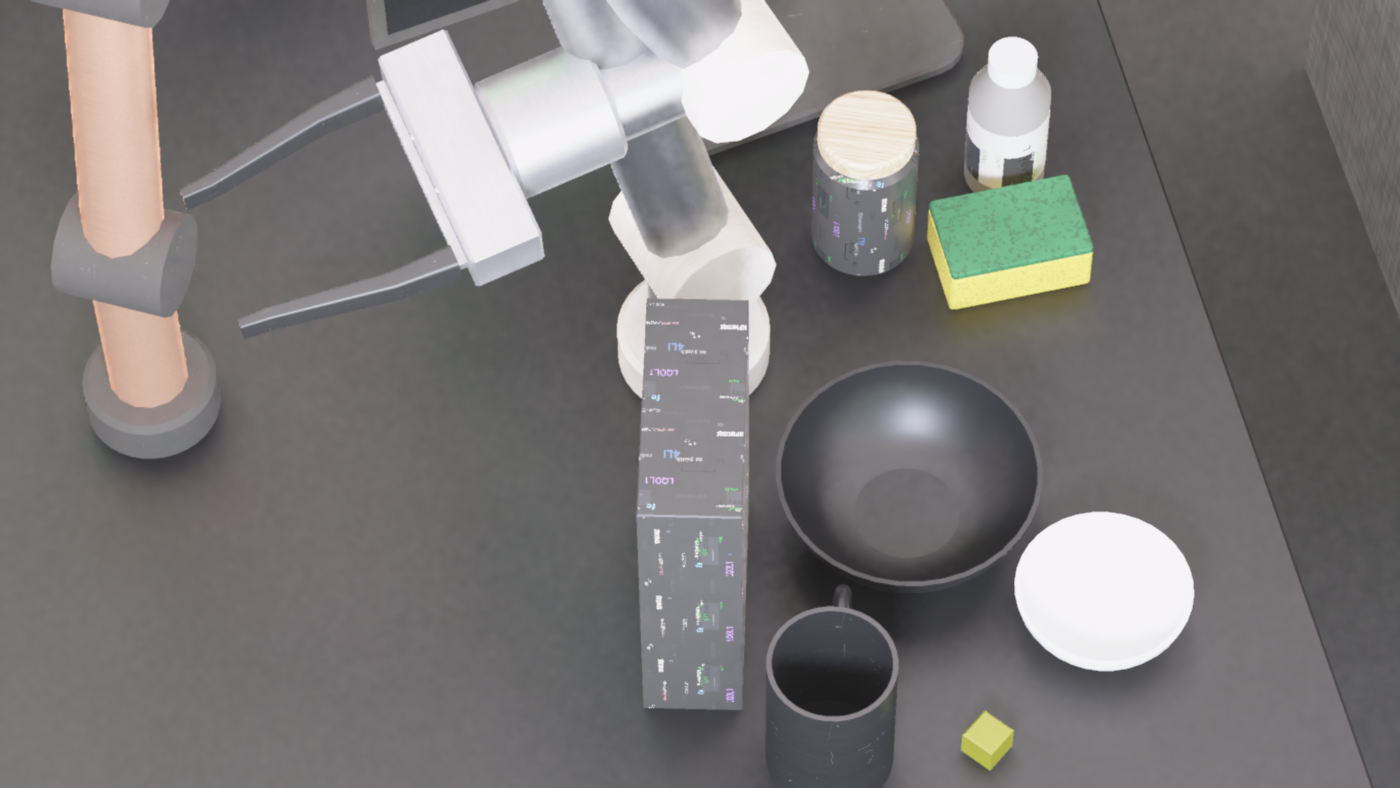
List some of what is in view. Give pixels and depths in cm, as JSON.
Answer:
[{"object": "mug", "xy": [831, 699], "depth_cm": 273.1}]

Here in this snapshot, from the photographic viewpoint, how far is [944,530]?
9.173 ft

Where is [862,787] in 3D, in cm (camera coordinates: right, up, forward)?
(9.5, -22.9, 268.1)

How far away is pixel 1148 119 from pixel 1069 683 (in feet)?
3.52

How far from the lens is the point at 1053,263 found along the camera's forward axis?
2871mm

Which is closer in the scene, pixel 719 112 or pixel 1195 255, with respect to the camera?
pixel 719 112

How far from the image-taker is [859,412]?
9.246 feet

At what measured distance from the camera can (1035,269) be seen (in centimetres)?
287.2

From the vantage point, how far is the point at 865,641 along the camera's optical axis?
266.1cm

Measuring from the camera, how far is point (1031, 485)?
2771 mm

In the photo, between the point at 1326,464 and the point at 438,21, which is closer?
the point at 438,21

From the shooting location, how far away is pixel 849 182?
9.254 ft

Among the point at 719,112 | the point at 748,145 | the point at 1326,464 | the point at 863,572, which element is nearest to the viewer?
the point at 719,112

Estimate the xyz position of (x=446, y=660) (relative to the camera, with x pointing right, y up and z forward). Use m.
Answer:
(-0.152, -0.160, 2.753)

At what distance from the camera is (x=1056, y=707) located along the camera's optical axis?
2.73m

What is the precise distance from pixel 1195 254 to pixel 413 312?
37.69 inches

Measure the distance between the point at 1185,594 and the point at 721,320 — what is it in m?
0.34

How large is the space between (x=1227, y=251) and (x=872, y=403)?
0.90 metres
